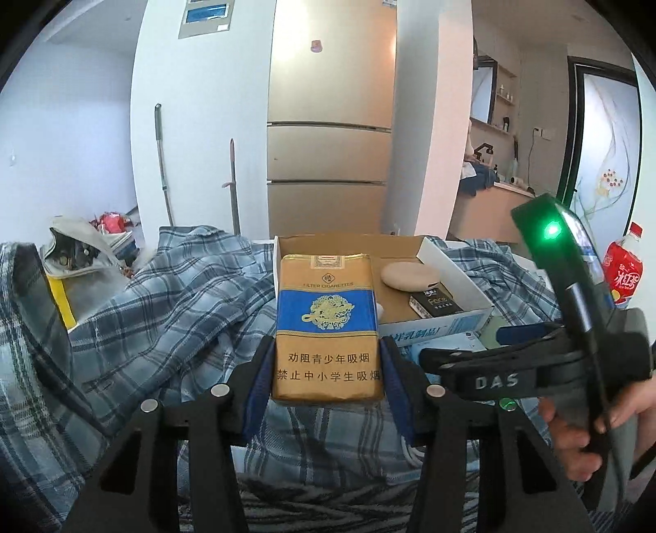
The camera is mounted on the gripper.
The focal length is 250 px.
Q: From the camera's point of view, which is nearer: the spot at pixel column 217, row 95 or the spot at pixel column 163, row 173?
A: The spot at pixel column 217, row 95.
Q: Depth-wise, the spot at pixel column 446, row 151 or the spot at pixel column 126, row 371: which comes first?
A: The spot at pixel column 126, row 371.
Q: Taking 340 cm as the threshold, is the spot at pixel column 395, row 171 beyond it from the camera? Yes or no?
A: No.
Q: Compute the depth of the spot at pixel column 440, row 160 in camera coordinates.
A: 111.2 cm.
Q: Using depth, how far is the spot at pixel column 217, row 95 from the spot at pixel column 440, row 160?
A: 130.5 cm.
Q: How much distance separates the camera from the spot at pixel column 386, row 310?
A: 29.2 cm.
Q: Please give distance of the spot at pixel column 395, row 171 from the spot at pixel column 386, row 310.
A: 140.9 cm.
